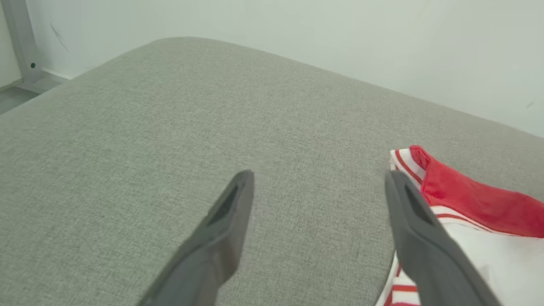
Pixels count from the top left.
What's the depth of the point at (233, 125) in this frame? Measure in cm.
30.9 centimeters
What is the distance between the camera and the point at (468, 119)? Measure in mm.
404 millimeters
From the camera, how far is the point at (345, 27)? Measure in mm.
590 millimeters
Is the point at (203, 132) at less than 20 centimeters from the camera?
No
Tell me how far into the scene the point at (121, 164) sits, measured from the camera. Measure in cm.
26.2 centimeters
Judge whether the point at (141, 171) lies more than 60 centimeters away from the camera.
No
